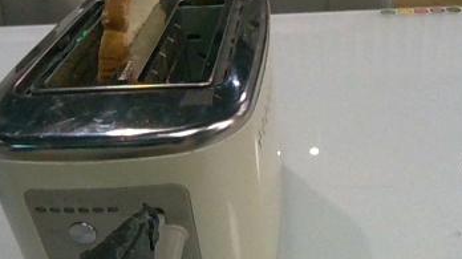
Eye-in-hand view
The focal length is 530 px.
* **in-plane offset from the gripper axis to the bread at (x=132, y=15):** 0.124 m left and 0.056 m down
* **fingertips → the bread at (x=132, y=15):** 0.280 m
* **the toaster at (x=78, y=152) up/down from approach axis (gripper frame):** 0.081 m down
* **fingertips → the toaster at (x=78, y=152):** 0.194 m
